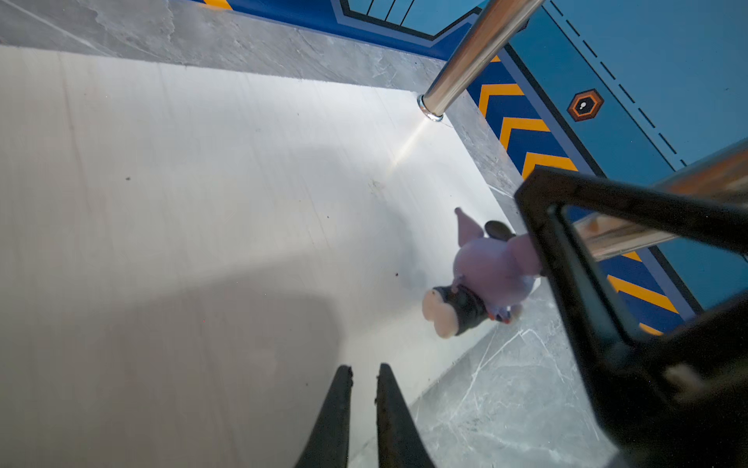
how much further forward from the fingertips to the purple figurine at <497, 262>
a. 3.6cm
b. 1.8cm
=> a
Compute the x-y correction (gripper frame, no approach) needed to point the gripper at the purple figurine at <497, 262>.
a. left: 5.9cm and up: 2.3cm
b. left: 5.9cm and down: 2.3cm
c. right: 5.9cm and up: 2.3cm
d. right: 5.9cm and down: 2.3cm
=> c
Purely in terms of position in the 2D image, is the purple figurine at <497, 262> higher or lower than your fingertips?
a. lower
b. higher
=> b
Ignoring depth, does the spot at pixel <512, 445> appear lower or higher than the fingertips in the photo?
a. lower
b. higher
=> a
